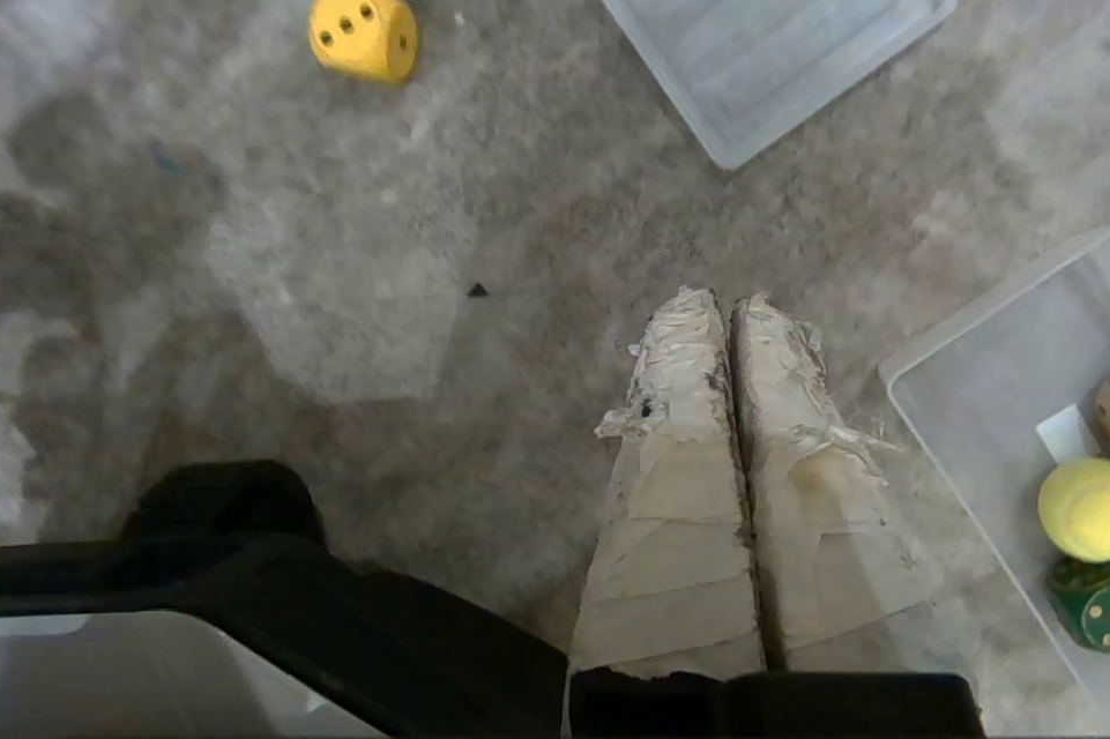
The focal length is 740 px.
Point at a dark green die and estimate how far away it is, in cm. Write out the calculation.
Pixel: (1097, 589)
Endpoints: (1097, 650), (1104, 564)
Apparent span = √((1104 − 1097)² + (650 − 564)²) = 86 px
True span ≈ 5.5 cm
Distance = focal length × true span / apparent span = 740 × 5.5 / 86 = 47.3 cm
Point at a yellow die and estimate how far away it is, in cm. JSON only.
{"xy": [363, 23], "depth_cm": 44.3}
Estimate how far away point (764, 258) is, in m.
0.497
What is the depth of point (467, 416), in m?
0.530
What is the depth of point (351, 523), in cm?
55.0
